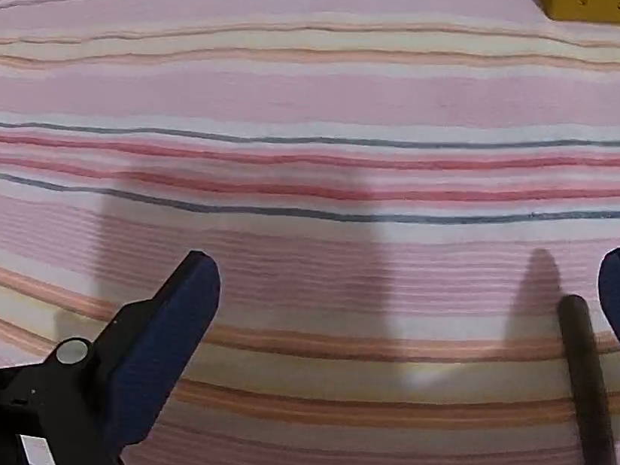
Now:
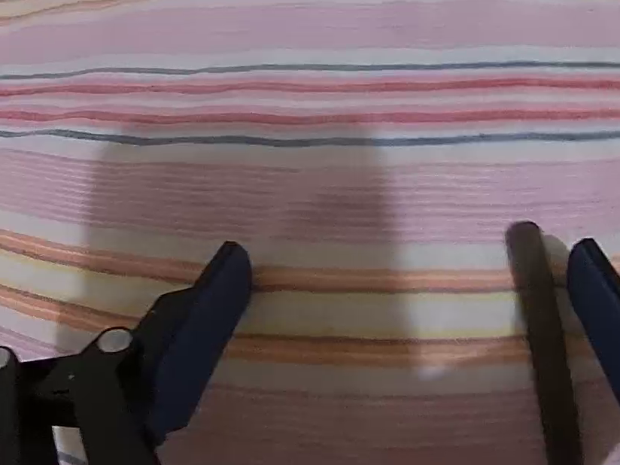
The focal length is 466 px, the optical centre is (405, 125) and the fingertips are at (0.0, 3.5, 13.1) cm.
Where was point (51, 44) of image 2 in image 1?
[93, 96]
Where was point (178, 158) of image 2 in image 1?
[228, 226]
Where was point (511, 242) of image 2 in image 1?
[560, 314]
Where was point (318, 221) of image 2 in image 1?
[364, 294]
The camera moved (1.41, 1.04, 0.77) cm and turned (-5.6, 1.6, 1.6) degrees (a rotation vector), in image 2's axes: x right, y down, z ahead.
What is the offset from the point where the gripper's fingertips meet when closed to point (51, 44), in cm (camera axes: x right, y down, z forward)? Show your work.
Match in image 1: (93, 96)
Lens distortion: too large to triangulate
Depth ≈ 16.6 cm
Right of the camera ≈ -16.3 cm
Down from the camera ≈ -3.7 cm
Offset = (right, down, depth) − fingertips = (-16.3, -3.7, 16.6) − (0.0, 3.5, 13.1) = (-16.3, -7.2, 3.5) cm
Would closing now pinch that exact spot? no
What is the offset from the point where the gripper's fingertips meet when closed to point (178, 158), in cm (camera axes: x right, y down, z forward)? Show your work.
Match in image 1: (228, 226)
Lens distortion: too large to triangulate
Depth ≈ 13.6 cm
Right of the camera ≈ -7.3 cm
Down from the camera ≈ 1.1 cm
Offset = (right, down, depth) − fingertips = (-7.3, 1.1, 13.6) − (0.0, 3.5, 13.1) = (-7.3, -2.4, 0.5) cm
Would closing now pinch that exact spot? no
